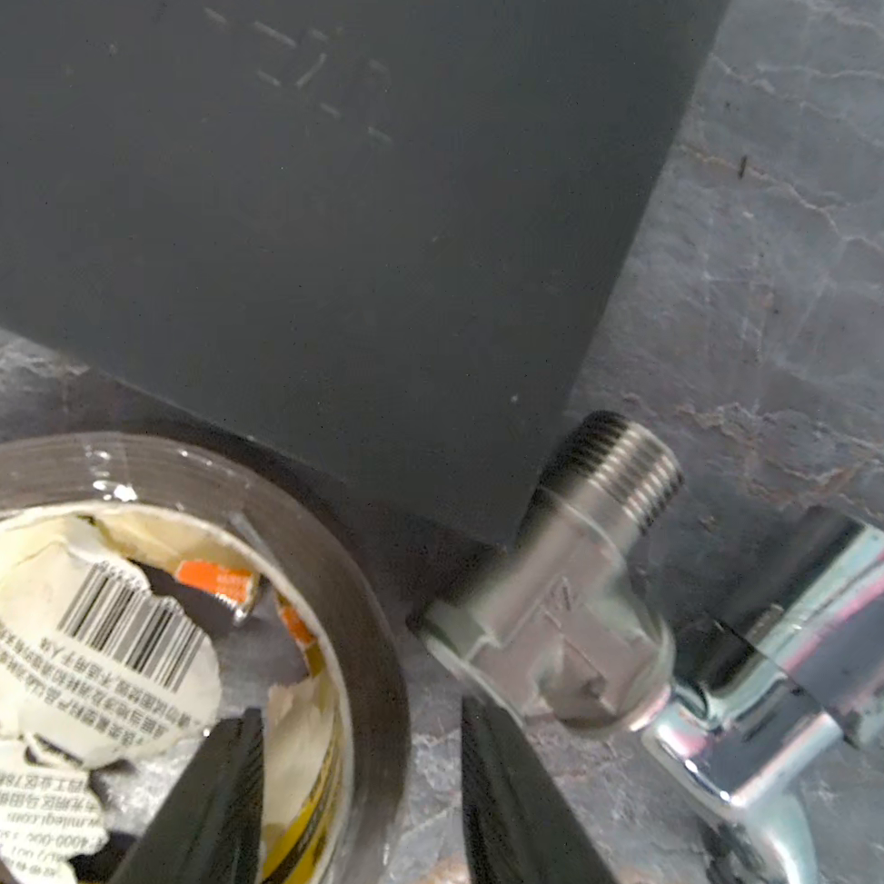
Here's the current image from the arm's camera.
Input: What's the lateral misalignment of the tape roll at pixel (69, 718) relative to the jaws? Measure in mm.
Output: left: 53
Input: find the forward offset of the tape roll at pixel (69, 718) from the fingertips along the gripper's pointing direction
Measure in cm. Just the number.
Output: 1
